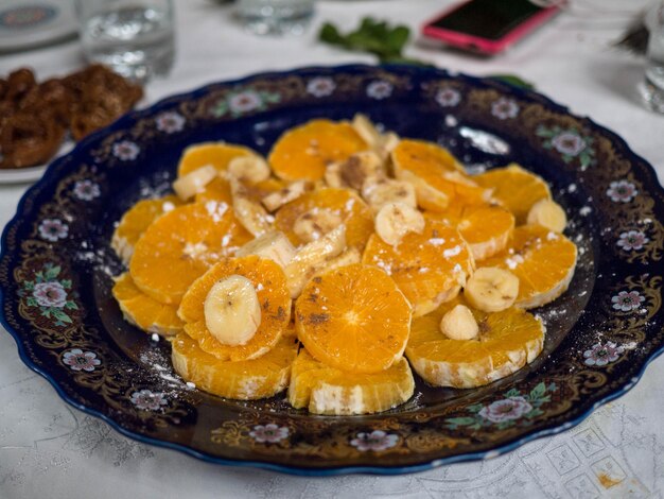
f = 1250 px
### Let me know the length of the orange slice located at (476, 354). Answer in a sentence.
That's around 7.0 cm.

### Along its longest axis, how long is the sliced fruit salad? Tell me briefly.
Probably 24.6 cm.

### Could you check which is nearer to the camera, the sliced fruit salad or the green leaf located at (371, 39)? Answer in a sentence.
The sliced fruit salad is nearer the lens.

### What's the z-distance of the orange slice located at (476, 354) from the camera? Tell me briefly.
Maybe 62.6 cm.

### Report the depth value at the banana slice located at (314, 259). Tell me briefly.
Approximately 66.9 cm.

